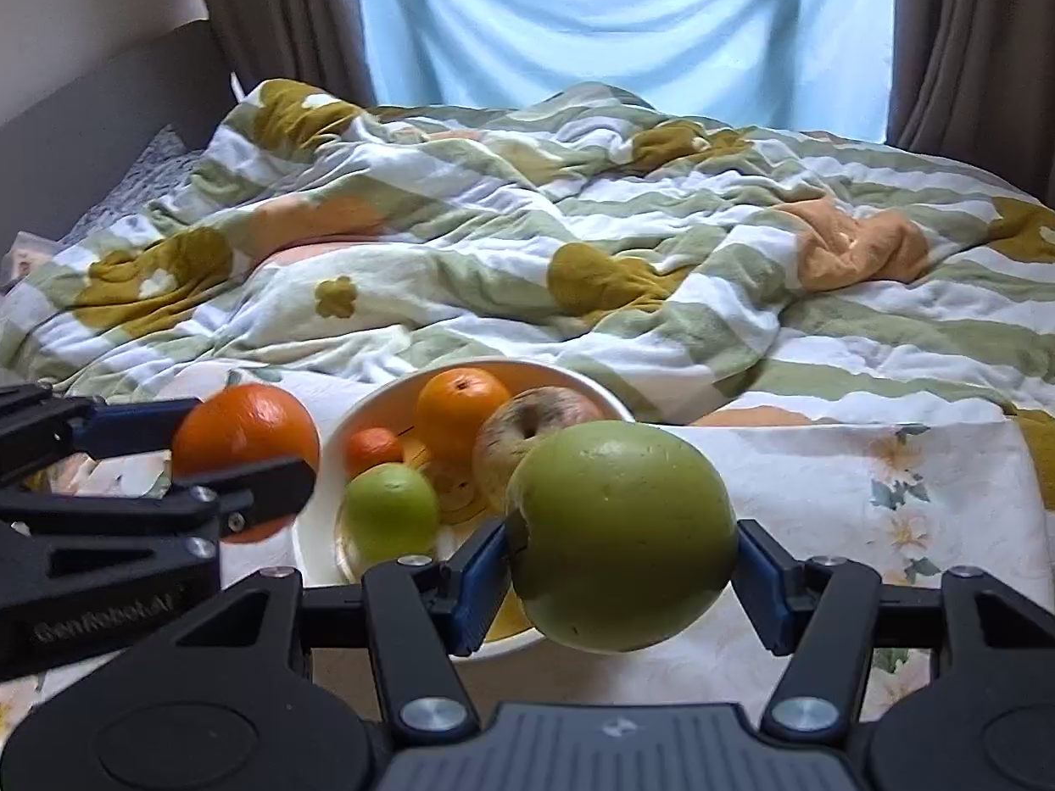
Q1. If pixel size alone were used to judge real size, would that method underestimate or overestimate the small green apple @ (390, 509) relative to the big green apple @ (623, 535)?
A1. underestimate

Q2. In a swap of the big green apple @ (623, 535) and the tiny mandarin @ (376, 450), is the big green apple @ (623, 535)'s trip across the image toward the left or right?
A2. left

Q3. If someone behind the camera can't find the tiny mandarin @ (376, 450), should I say check to the right or left of the big green apple @ (623, 535)?
A3. left

